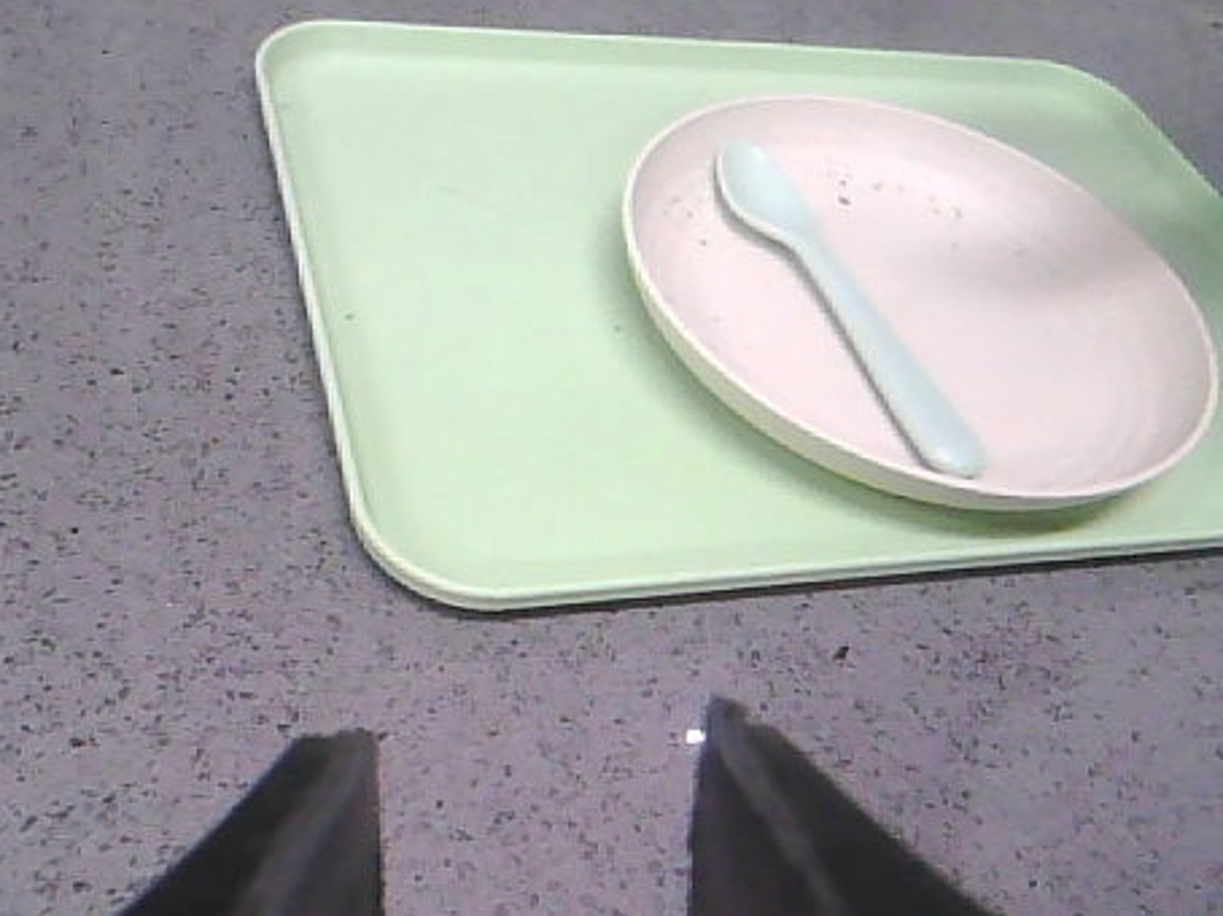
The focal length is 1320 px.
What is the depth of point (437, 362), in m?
0.40
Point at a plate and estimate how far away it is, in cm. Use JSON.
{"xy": [1033, 303], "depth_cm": 47.3}
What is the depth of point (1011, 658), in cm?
36.7
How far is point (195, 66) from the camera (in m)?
0.48
